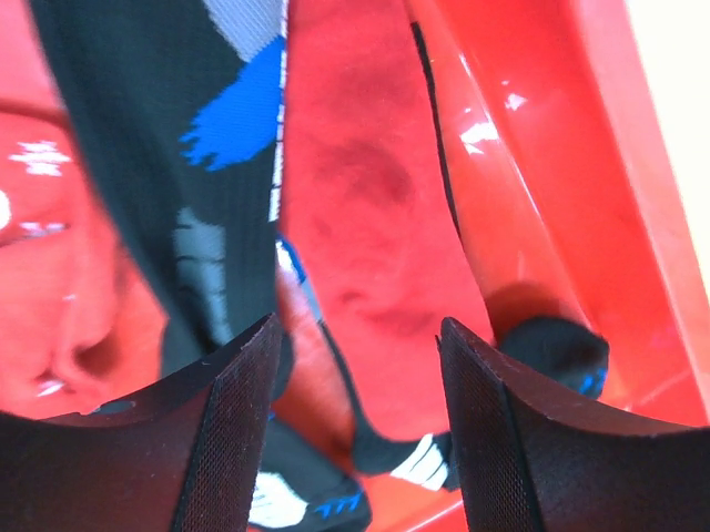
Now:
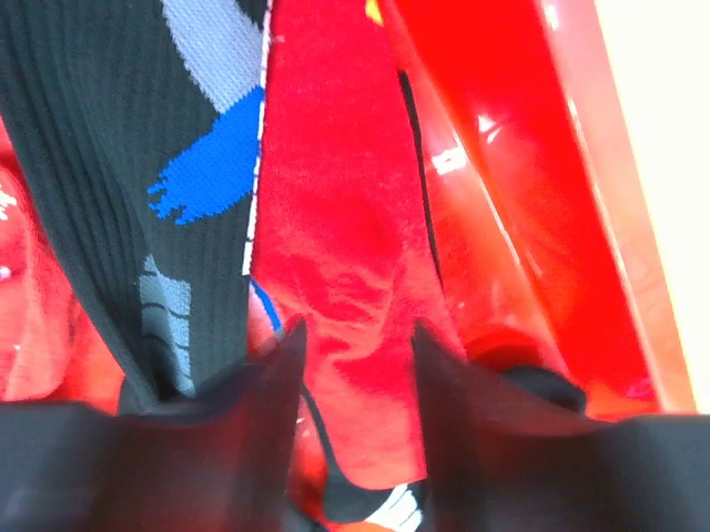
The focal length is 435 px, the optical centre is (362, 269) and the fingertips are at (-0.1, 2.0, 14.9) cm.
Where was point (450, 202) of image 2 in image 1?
[471, 157]
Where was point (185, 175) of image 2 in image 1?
[215, 123]
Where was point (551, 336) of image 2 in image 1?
[573, 289]
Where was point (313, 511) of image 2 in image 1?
[342, 463]
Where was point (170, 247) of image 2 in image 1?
[203, 194]
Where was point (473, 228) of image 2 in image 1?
[495, 185]
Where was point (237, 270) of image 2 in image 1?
[265, 216]
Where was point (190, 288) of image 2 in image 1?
[223, 232]
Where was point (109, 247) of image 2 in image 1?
[147, 198]
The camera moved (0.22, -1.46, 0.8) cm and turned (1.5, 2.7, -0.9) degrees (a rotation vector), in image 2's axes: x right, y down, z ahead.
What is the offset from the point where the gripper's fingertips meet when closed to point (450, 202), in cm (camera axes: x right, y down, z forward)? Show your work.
Match in image 1: (471, 157)
Lens distortion: small
Without the rotation = (471, 157) rotated by (-1.5, -2.7, 0.9) degrees = (450, 172)
Disparity in y = 172 - 202 = -30 px
Pixels from centre = 172 - 269 = -97 px
Depth = (focal length * move down - pixels from centre * move ahead) / disparity = (435 * (-1.46) - (-97) * 0.8) / (-30) = (-635.1 - (-77.6)) / (-30) = -557.5 / (-30) = 18.6 cm
Right of the camera = (x - centre x) * depth / focal length = (450 - 362) * 18.6 / 435 = 3.8 cm
Down from the camera = (y - centre y) * depth / focal length = (202 - 269) * 18.6 / 435 = -2.9 cm
Offset = (right, down, depth) - fingertips = (3.8, -2.9, 18.6) - (-0.1, 2.0, 14.9) = (3.9, -4.9, 3.7) cm
Between the fingers? no
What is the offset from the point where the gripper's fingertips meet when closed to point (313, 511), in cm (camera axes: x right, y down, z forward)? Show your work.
Match in image 1: (342, 463)
Lens distortion: small
Without the rotation = (342, 463) rotated by (-1.5, -2.7, 0.9) degrees = (318, 477)
Disparity in y = 477 - 511 = -34 px
Pixels from centre = 477 - 269 = 208 px
Depth = (focal length * move down - pixels from centre * move ahead) / disparity = (435 * (-1.46) - 208 * 0.8) / (-34) = (-635.1 - 166.4) / (-34) = -801.5 / (-34) = 23.6 cm
Right of the camera ~ -2.7 cm
Down from the camera ~ 13.3 cm
Offset = (right, down, depth) - fingertips = (-2.7, 13.3, 23.6) - (-0.1, 2.0, 14.9) = (-2.6, 11.3, 8.7) cm
Between the fingers? no
